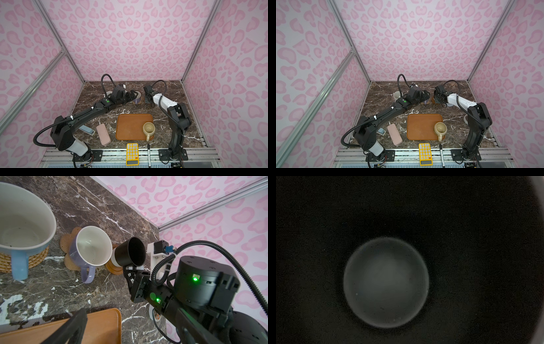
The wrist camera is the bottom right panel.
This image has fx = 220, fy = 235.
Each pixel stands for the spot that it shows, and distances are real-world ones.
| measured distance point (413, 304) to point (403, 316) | 1.0 cm |
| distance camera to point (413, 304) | 14.5 cm |
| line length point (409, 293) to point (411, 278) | 0.9 cm |
